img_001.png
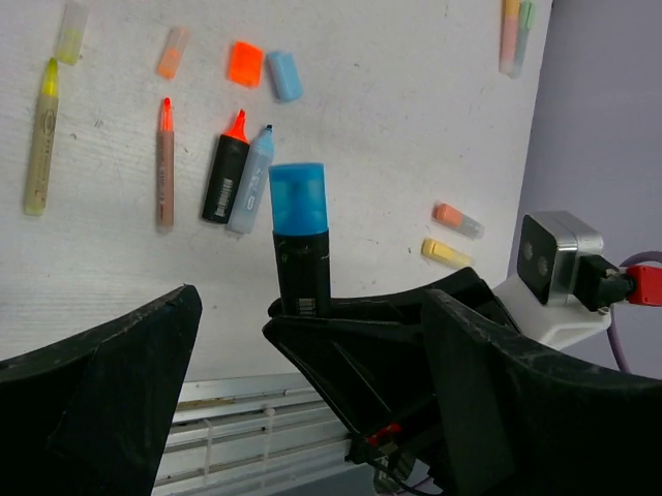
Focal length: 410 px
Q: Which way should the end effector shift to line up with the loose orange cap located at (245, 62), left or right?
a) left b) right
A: a
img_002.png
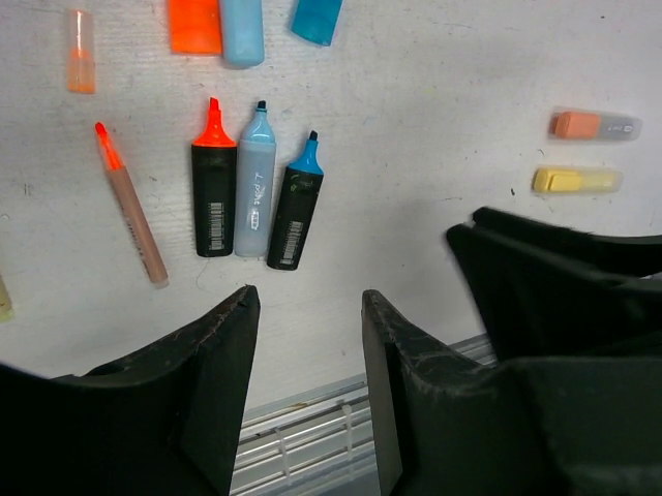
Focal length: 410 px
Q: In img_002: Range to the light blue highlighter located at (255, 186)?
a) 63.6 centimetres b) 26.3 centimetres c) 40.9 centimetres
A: b
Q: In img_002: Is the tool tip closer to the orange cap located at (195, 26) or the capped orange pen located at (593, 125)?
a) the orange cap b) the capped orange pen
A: a
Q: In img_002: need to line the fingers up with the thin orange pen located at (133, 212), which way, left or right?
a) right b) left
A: b
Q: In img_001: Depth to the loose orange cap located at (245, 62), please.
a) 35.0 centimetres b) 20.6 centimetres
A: a
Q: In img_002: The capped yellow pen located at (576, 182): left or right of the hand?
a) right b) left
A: a
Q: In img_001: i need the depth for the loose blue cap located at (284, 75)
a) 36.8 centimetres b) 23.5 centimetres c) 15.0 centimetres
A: a
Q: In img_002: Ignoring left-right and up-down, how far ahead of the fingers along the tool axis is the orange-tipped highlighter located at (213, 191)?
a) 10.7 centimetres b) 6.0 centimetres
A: a
